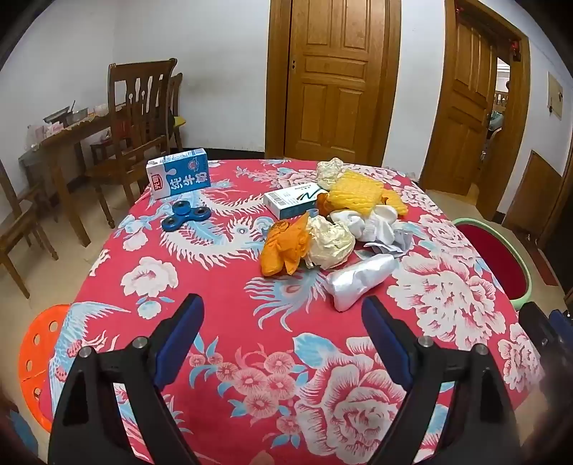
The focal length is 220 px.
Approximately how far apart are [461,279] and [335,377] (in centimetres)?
21.3

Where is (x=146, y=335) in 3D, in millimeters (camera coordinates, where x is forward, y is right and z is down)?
(157, -125, 90)

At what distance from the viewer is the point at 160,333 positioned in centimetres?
7.3

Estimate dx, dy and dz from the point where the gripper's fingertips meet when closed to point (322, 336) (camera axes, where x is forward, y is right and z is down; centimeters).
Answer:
(4.1, 3.3, 5.0)

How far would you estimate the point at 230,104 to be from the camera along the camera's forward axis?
161.2cm

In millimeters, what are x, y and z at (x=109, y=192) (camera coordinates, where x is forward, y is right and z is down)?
(1528, -1613, -408)

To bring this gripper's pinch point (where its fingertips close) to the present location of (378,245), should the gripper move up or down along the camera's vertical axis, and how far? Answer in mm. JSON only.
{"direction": "up", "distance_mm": 25}

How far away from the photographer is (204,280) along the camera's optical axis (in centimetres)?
21.4

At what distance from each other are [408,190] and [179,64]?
86.46 inches

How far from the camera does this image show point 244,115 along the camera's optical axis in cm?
166.0

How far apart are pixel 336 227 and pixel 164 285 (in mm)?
191

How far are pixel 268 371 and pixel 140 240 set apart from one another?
0.23 m

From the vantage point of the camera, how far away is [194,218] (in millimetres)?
288

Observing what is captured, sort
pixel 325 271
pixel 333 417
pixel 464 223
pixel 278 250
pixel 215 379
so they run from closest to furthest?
pixel 333 417, pixel 215 379, pixel 278 250, pixel 325 271, pixel 464 223

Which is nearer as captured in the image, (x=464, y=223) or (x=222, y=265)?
(x=222, y=265)

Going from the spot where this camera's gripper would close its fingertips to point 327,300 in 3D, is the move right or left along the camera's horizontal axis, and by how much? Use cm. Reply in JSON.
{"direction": "right", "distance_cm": 4.2}

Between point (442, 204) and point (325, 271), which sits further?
point (442, 204)

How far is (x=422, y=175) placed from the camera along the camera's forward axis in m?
1.52

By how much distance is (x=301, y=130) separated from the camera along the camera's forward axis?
6.129ft

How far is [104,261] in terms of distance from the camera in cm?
21.9

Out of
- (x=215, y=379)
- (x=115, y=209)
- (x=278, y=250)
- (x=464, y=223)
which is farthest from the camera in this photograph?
(x=115, y=209)

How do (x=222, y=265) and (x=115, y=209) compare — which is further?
(x=115, y=209)

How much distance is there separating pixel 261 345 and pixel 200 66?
7.087 ft

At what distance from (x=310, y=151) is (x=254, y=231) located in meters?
1.89

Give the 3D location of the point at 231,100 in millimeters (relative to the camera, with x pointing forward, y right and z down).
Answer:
(1588, -453, -1170)

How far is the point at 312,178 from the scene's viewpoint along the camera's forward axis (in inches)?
16.20

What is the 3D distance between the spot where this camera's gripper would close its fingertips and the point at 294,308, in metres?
0.07
